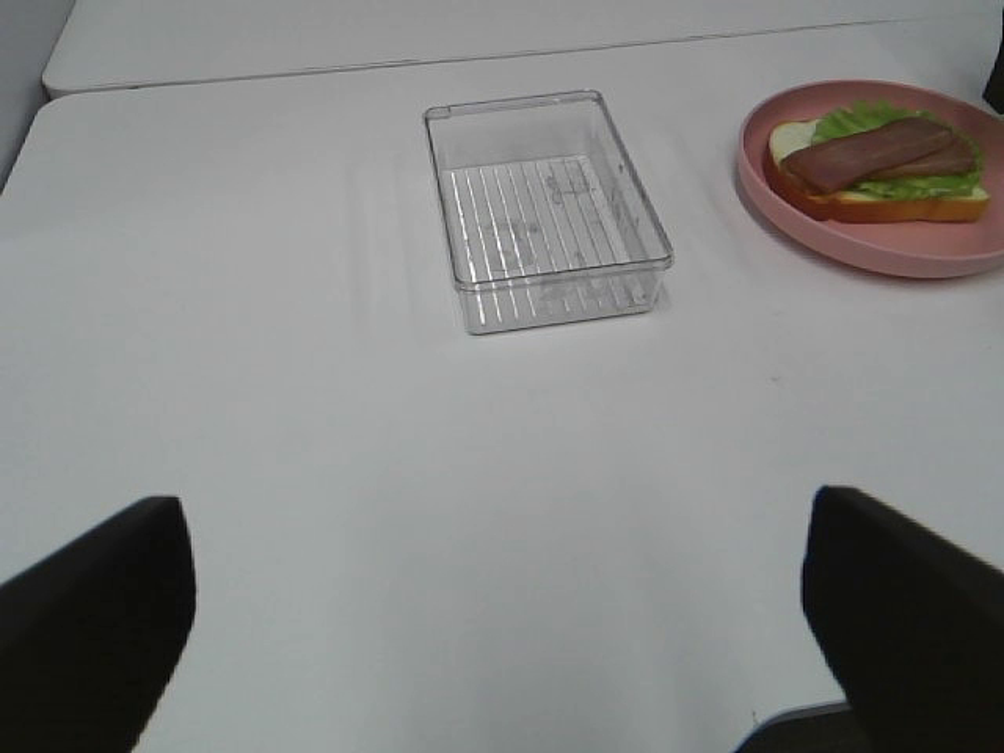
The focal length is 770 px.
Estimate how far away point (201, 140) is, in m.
0.626
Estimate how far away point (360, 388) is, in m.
0.459
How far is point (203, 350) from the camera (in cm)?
48.0
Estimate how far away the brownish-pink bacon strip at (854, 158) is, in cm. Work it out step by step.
Actual size ≈ 11.4 cm
Endpoints: (799, 177), (946, 127)
Size in the image = √((946 − 799)² + (177 − 127)²) = 155 px
Depth = focal length × actual size / size in the image = 770 × 11.4 / 155 = 56.6 cm
